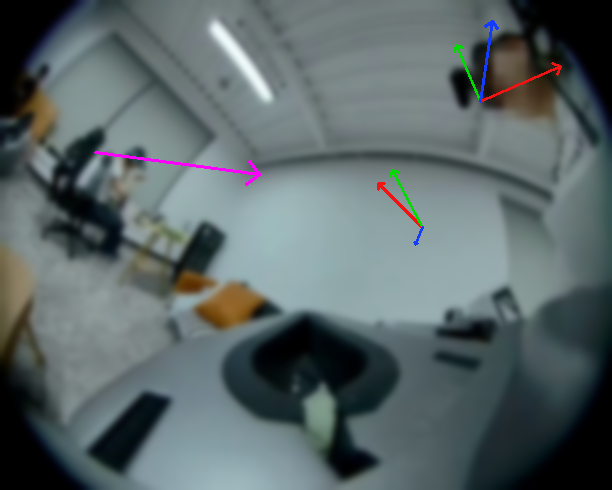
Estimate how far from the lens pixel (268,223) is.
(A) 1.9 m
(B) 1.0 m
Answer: (A) 1.9 m
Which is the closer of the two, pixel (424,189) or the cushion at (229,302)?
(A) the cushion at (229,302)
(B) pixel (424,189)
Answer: (A) the cushion at (229,302)
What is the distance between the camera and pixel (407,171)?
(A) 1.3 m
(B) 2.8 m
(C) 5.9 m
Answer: (A) 1.3 m
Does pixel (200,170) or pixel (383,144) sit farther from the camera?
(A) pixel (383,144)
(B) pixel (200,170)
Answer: (B) pixel (200,170)
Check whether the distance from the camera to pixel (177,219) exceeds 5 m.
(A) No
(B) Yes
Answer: (A) No
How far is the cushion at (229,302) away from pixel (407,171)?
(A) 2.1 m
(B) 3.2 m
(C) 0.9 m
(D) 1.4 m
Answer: (A) 2.1 m
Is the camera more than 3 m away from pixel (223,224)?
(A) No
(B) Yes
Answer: (A) No
